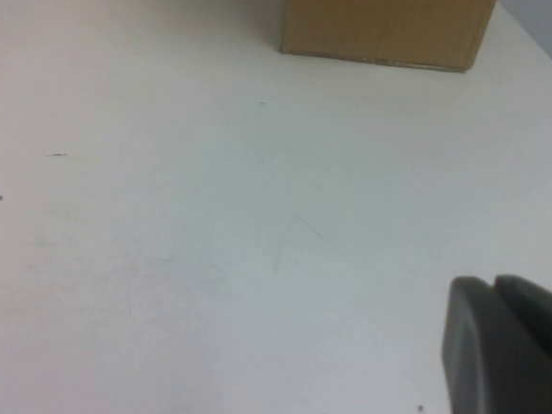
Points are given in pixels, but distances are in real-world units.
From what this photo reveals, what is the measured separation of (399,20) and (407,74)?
0.137 feet

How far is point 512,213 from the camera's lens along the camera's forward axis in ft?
1.09

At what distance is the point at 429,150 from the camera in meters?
0.37

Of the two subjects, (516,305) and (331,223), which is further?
(331,223)

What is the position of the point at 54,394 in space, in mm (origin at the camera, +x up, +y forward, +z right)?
(-75, 229, -88)

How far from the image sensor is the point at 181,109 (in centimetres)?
39.3

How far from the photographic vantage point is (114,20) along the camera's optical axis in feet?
1.60

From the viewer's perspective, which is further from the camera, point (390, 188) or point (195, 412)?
point (390, 188)

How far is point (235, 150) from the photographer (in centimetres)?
36.2

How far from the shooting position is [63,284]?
0.890 feet

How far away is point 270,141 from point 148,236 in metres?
0.11

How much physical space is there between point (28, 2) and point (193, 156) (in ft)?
0.85

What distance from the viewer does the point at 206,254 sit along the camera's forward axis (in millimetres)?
292

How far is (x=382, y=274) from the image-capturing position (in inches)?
11.39

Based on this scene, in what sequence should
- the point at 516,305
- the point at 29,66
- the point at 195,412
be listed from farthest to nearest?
the point at 29,66 > the point at 195,412 > the point at 516,305

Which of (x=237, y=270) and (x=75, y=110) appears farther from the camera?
(x=75, y=110)

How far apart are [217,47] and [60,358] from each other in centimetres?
29.9

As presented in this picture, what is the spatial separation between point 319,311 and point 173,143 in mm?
155

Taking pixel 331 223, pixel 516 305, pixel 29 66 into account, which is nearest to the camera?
pixel 516 305

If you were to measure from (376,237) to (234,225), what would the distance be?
7.7 centimetres

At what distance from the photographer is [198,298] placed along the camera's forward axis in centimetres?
27.0

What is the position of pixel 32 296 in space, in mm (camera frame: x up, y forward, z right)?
(-41, 264, -112)

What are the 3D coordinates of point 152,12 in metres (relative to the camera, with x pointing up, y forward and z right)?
(0.170, 0.504, -0.108)
